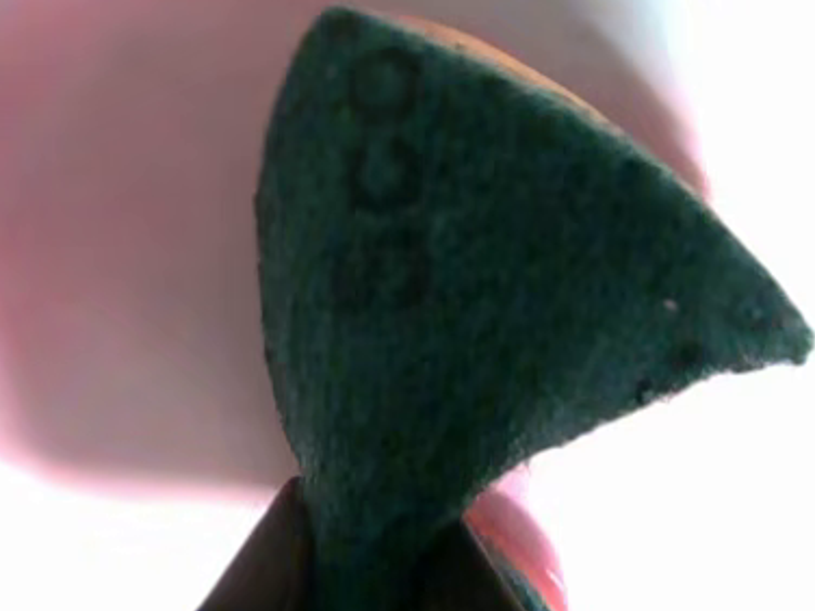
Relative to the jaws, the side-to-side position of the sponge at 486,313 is 0.5in to the right.
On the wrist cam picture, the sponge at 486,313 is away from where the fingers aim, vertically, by 1.5in up.
